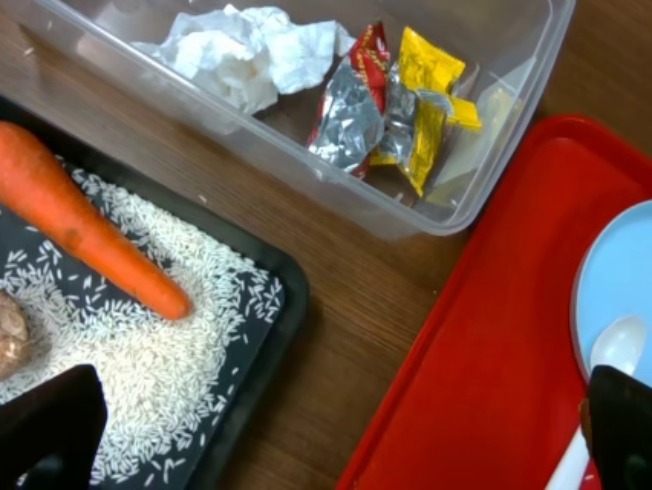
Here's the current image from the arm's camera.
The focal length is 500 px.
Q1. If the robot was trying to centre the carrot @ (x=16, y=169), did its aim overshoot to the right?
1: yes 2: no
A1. 1

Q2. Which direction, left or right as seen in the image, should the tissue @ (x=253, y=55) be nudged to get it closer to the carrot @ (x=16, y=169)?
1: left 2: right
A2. 1

